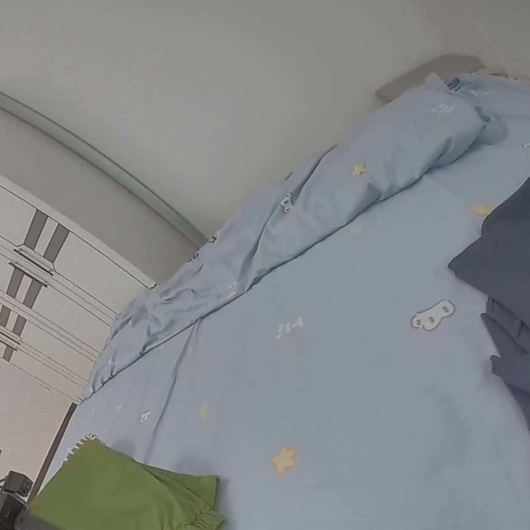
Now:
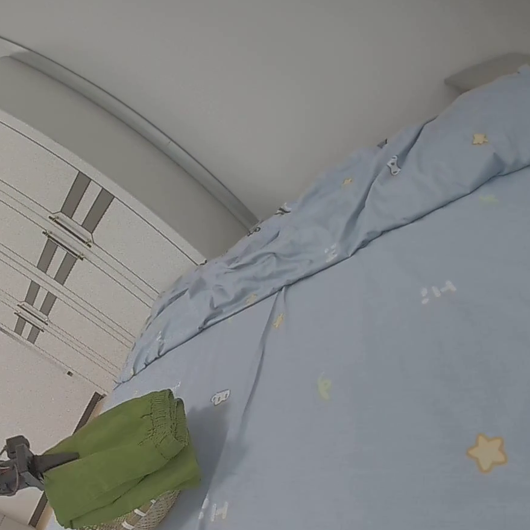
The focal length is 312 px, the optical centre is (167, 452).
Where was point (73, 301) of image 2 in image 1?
[41, 323]
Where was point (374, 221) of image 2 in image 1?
[263, 260]
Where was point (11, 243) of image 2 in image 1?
out of view
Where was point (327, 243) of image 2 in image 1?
[229, 280]
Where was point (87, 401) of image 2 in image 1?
[65, 410]
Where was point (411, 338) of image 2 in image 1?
[261, 370]
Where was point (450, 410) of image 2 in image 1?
[269, 429]
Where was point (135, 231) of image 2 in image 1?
[92, 261]
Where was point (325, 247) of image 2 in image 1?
[228, 284]
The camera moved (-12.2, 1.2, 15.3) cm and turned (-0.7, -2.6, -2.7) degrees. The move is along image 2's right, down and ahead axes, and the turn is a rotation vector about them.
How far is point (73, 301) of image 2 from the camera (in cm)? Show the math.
Same point in image 1: (41, 323)
Lens distortion: too large to triangulate
Depth by eye ~ 169.4 cm
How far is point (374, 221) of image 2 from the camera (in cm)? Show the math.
Same point in image 1: (263, 260)
Lens distortion: too large to triangulate
Depth by eye ~ 41.9 cm
